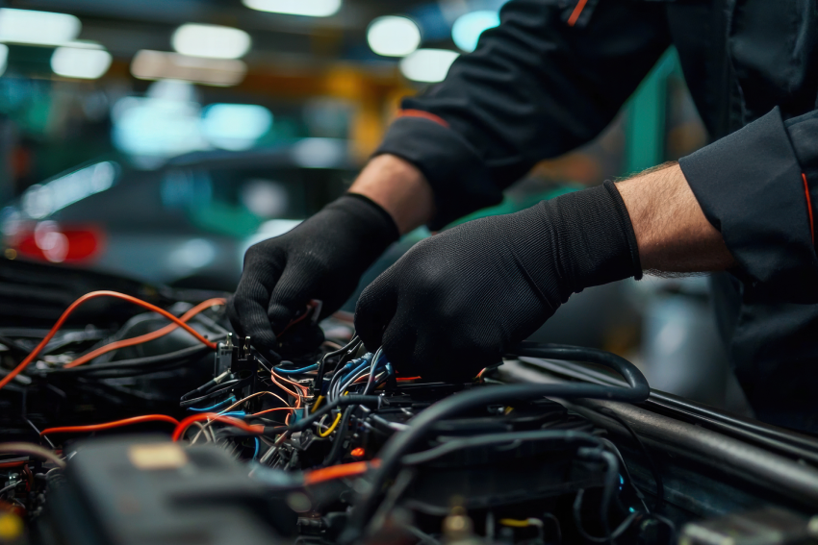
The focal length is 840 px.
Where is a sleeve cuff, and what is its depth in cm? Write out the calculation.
Position in the image: (443, 166)
Edge pixels: (396, 119), (483, 207)
Apparent size = √((483 - 396)² + (207 - 119)²) = 124 px
Real size ≈ 10.7 cm
Distance from the camera = focal length · real size / apparent size = 840 · 10.7 / 124 = 72.5 cm
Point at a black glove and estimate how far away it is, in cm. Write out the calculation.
Position in the image: (494, 282)
Edge pixels: (365, 343), (628, 216)
Apparent size = √((628 - 365)² + (343 - 216)²) = 292 px
Real size ≈ 17.9 cm
Distance from the camera = focal length · real size / apparent size = 840 · 17.9 / 292 = 51.5 cm
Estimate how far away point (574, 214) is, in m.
0.523
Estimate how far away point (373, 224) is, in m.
0.705
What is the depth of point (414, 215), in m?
0.747
